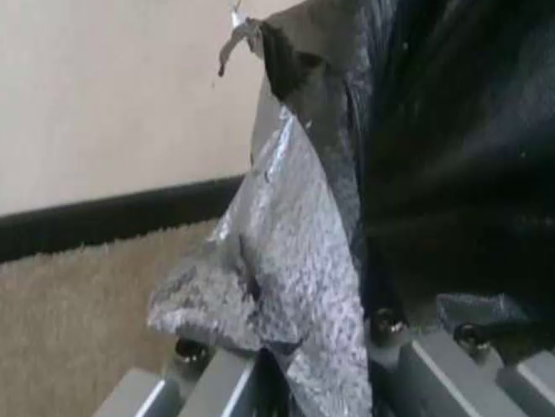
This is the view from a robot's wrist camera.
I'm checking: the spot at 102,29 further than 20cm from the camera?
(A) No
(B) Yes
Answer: (B) Yes
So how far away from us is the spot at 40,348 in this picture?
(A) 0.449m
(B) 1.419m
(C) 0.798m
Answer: (A) 0.449m
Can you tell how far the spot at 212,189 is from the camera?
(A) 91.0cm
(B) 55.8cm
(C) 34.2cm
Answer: (B) 55.8cm
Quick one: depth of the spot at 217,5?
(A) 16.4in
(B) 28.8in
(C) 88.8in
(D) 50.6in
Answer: (A) 16.4in
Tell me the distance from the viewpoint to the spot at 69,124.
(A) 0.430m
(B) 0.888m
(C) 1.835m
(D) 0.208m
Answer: (A) 0.430m
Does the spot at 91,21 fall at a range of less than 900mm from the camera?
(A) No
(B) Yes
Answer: (B) Yes
